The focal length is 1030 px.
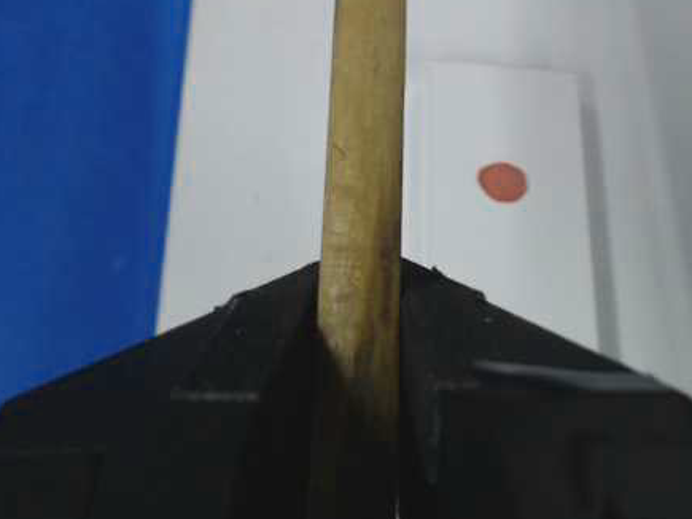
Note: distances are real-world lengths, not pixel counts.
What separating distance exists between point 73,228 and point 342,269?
0.24 meters

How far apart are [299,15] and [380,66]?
0.26m

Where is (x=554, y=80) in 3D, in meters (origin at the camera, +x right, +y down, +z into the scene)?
(0.075, -0.065, 0.371)

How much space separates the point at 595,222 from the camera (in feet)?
1.18

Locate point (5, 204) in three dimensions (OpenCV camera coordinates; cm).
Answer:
(-11.5, -1.9, 35.2)

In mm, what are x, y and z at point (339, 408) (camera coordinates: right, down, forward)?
(-1, 18, 125)

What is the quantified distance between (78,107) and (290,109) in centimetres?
7.5

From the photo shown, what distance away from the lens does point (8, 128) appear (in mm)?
364

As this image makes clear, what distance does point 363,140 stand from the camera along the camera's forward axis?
0.439ft

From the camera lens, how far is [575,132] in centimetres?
36.2

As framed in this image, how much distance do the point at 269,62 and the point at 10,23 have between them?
3.86 inches

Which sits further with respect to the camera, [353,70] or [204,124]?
[204,124]

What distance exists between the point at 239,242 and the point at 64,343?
6.5 cm

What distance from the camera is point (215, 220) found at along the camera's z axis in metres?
0.35

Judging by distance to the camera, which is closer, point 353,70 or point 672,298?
point 353,70

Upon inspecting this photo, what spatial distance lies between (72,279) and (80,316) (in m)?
0.01

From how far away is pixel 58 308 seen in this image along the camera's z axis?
0.34 m

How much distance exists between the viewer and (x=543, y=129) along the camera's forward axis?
1.183 ft

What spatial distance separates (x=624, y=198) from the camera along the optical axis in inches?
14.42

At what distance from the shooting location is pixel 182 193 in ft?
1.16

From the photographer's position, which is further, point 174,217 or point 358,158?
point 174,217
